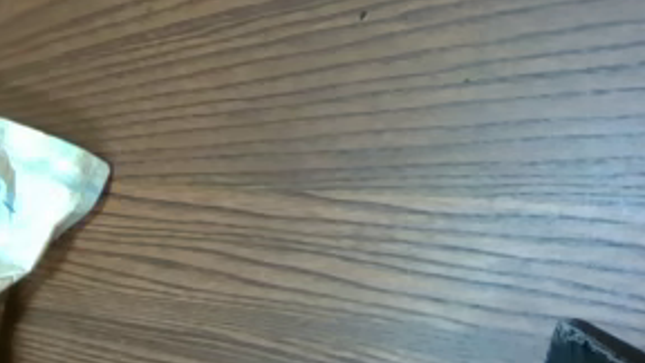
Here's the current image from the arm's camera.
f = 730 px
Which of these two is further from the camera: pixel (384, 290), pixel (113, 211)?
pixel (113, 211)
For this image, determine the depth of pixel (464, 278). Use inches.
approx. 12.9 inches
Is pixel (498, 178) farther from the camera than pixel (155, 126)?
no
